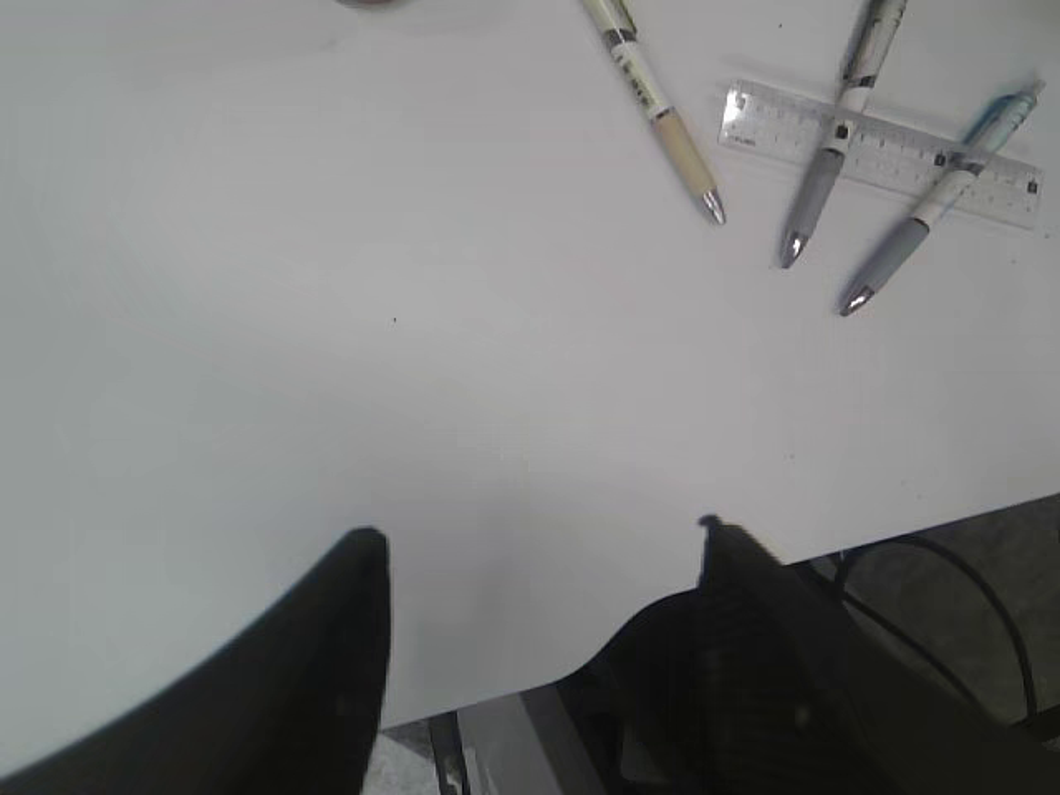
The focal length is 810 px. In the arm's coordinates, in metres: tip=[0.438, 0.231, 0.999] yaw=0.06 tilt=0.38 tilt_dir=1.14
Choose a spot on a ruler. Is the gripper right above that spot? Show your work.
Ruler: at (770, 123)
Going straight down, the gripper lands at: (441, 424)
Gap right in the picture ≈ 0.147 m
Gap up in the picture ≈ 0.134 m
Picture right, in the arm's axes = (cos(yaw), sin(yaw)) = (cos(0.06), sin(0.06)) = (0.998, 0.060)
Picture up, in the arm's axes = (-sin(yaw), cos(yaw)) = (-0.060, 0.998)
Move = gap right · picture right + gap up · picture up = 0.147 · (0.998, 0.060) + 0.134 · (-0.060, 0.998) = (0.139, 0.143) m
New position = tip + move = (0.438, 0.231) + (0.139, 0.143) = (0.577, 0.374) m
Distance to move = √(0.139² + 0.143²) = 0.199 m
Lined up (within 0.02 m)? 0.199 ≥ 0.02, so no
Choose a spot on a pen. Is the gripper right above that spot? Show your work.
Pen: at (683, 161)
Going straight down, the gripper lands at: (441, 424)
Gap right in the picture ≈ 0.104 m
Gap up in the picture ≈ 0.114 m
Picture right, in the arm's axes = (cos(yaw), sin(yaw)) = (cos(0.06), sin(0.06)) = (0.998, 0.060)
Picture up, in the arm's axes = (-sin(yaw), cos(yaw)) = (-0.060, 0.998)
Move = gap right · picture right + gap up · picture up = 0.104 · (0.998, 0.060) + 0.114 · (-0.060, 0.998) = (0.097, 0.120) m
New position = tip + move = (0.438, 0.231) + (0.097, 0.120) = (0.535, 0.351) m
Distance to move = √(0.097² + 0.120²) = 0.154 m
Lined up (within 0.02 m)? 0.154 ≥ 0.02, so no
